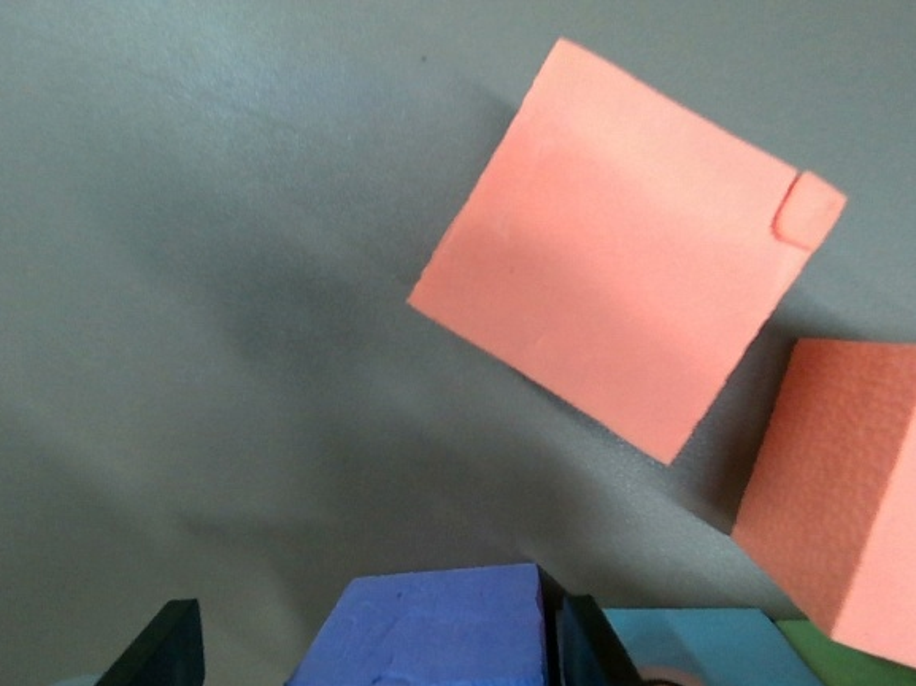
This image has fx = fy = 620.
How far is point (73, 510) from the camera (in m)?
0.212
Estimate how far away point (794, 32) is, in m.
0.161
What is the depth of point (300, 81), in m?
0.186
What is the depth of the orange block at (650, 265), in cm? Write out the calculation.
Real span: about 6.0 cm
Edge pixels: (485, 167), (756, 329)
Apparent span = sqrt((756 - 485)^2 + (329 - 167)^2) = 316 px
Depth = focal length * real span / apparent span = 620 * 6.0 / 316 = 11.8 cm
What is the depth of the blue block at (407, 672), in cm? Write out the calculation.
Real span: about 5.8 cm
Edge pixels: (288, 682), (542, 662)
Apparent span = sqrt((542 - 288)^2 + (682 - 662)^2) = 255 px
Depth = focal length * real span / apparent span = 620 * 5.8 / 255 = 14.1 cm
